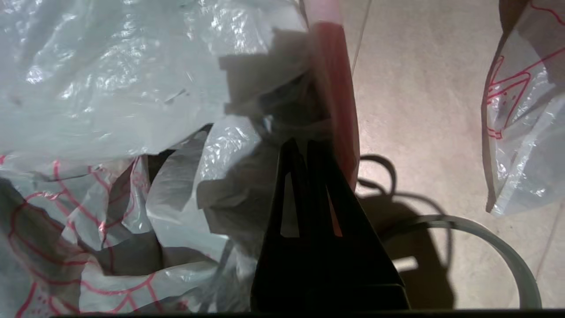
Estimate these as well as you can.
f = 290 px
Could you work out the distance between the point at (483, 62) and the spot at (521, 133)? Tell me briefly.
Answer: ~10.4 centimetres
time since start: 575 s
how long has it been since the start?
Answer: 575 seconds
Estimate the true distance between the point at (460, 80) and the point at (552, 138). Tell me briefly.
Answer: Somewhere around 11.9 centimetres.
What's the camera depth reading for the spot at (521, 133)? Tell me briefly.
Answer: Roughly 33.0 centimetres from the viewpoint.
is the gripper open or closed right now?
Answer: closed, or very nearly
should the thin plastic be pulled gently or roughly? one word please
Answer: gently
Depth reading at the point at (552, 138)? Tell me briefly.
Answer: It's roughly 31.5 centimetres from the lens.
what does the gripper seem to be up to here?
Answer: it seems to be handling some thin plastic bags on or near the floor.
